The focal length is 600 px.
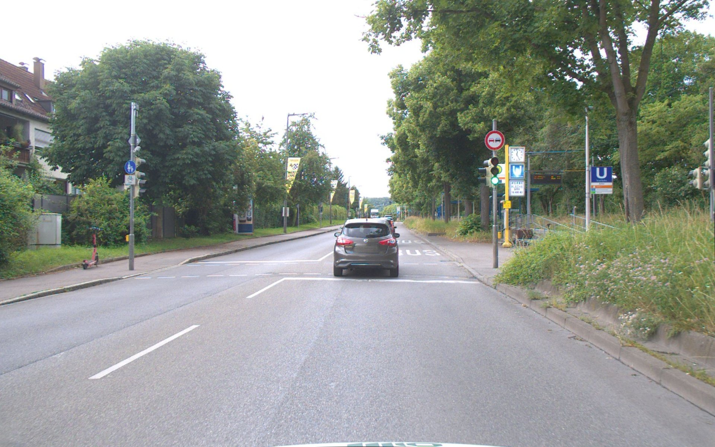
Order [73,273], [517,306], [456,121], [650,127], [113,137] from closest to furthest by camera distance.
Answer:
[517,306] → [73,273] → [113,137] → [456,121] → [650,127]

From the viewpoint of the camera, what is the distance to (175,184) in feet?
104

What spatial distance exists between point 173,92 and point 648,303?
2537 cm

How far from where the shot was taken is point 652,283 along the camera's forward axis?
708 cm

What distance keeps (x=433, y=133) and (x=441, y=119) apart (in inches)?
33.7

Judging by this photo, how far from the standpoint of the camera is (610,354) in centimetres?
699

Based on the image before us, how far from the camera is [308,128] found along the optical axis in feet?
250

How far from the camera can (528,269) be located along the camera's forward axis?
12611 millimetres

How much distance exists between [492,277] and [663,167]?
43.6 metres

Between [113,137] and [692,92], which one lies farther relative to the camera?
[692,92]

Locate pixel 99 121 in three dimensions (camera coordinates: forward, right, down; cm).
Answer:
(2899, -1272, -452)

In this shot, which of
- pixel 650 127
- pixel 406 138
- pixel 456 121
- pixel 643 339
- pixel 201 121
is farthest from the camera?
pixel 650 127

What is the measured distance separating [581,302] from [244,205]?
33238 mm

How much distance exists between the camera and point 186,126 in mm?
29002

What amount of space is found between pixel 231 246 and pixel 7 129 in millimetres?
15171

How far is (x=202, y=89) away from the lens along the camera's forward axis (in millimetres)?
30055

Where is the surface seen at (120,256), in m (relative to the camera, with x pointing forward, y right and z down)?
(22.66, -9.15, 1.31)

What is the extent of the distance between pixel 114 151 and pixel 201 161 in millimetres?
3989

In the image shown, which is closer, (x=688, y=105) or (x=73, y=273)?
(x=73, y=273)

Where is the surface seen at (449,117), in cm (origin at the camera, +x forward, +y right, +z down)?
(3253, 464, -528)

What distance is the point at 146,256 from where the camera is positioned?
80.3ft

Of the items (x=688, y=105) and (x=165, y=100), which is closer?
(x=165, y=100)

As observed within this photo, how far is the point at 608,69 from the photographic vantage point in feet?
40.2
